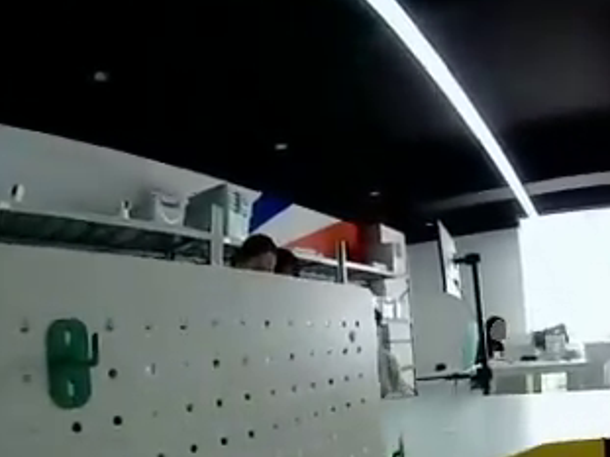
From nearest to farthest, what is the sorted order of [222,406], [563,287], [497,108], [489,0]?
[222,406] → [489,0] → [497,108] → [563,287]

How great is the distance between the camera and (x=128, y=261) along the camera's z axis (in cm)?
22.6

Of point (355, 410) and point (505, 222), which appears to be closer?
point (355, 410)

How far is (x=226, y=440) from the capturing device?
24.7cm

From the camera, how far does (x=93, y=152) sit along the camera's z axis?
2714 millimetres

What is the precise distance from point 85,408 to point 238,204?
307.2 cm

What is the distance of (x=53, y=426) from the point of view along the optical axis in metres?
0.16

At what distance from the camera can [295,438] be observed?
29.7cm

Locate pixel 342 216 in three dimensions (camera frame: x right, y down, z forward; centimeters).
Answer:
(44.4, -14.3, 502.4)

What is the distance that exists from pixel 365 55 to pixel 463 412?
2.37 m

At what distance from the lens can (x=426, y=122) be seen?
3.54 m

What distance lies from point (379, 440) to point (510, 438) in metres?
0.80

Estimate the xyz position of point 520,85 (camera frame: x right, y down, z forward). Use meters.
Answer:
(1.700, -1.306, 3.026)

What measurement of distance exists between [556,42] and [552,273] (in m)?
3.25

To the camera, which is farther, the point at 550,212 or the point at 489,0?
the point at 550,212

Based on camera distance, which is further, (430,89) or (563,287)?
(563,287)

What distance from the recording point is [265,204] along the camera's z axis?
167.01 inches

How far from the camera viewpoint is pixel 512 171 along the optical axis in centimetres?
367.8

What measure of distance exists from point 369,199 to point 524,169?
1876 millimetres

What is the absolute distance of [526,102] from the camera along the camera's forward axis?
323.7 centimetres

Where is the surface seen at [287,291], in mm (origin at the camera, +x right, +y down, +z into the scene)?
(-14, 50, 333)

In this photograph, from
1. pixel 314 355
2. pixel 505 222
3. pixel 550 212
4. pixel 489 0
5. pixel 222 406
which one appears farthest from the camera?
pixel 505 222

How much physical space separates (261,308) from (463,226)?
552.8 cm
